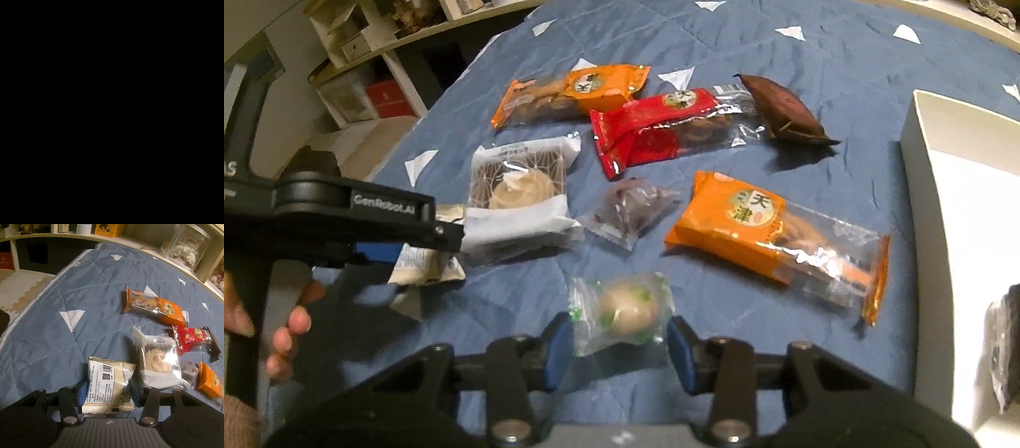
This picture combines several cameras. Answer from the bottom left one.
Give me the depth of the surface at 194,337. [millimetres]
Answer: 219 millimetres
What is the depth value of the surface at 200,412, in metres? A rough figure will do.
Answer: 0.05 metres
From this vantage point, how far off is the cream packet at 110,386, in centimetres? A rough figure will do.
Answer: 13 centimetres
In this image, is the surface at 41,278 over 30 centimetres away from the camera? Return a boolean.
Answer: True
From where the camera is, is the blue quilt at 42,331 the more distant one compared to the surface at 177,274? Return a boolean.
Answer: False
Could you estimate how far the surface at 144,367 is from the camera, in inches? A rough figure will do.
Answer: 6 inches
